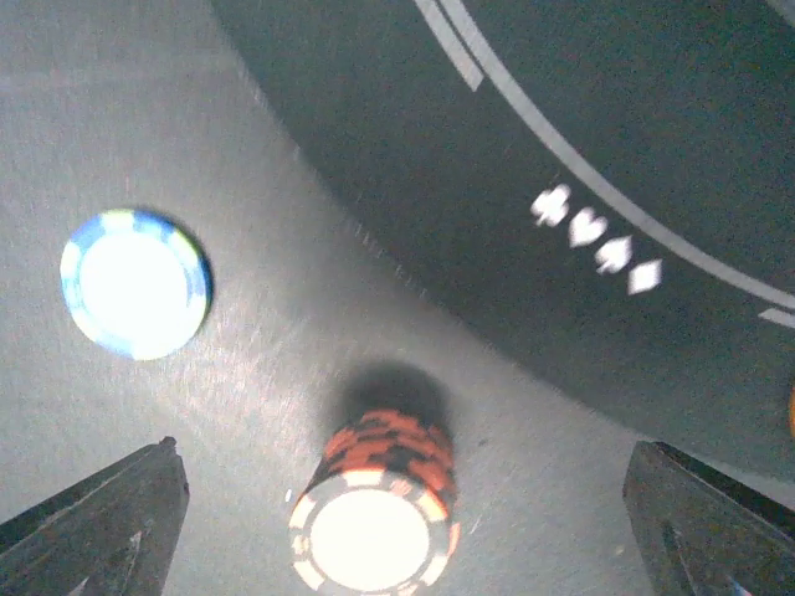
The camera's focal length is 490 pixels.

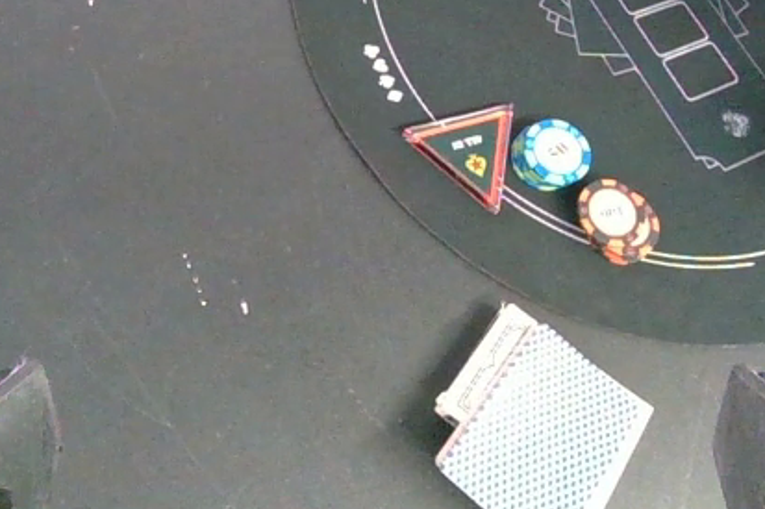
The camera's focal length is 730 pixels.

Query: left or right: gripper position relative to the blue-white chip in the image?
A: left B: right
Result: A
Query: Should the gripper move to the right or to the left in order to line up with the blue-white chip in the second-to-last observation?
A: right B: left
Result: B
